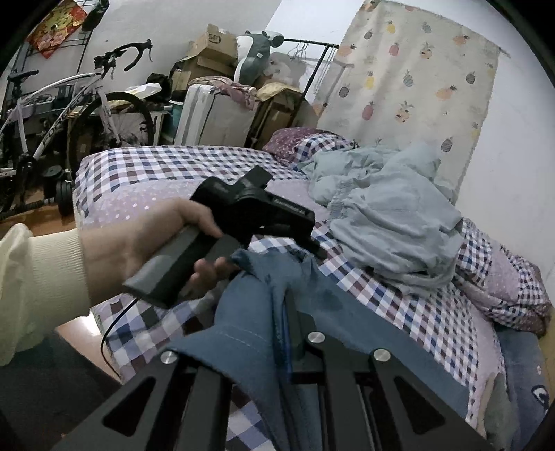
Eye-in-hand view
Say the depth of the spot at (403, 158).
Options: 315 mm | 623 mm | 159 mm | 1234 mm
623 mm

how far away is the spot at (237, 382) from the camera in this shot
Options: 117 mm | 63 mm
63 mm

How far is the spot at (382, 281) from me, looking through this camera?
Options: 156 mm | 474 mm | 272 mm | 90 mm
474 mm

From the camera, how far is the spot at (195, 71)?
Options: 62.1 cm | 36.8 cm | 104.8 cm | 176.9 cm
104.8 cm

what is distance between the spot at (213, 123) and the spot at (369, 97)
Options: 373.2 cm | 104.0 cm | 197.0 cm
104.0 cm

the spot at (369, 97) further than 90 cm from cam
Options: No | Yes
Yes

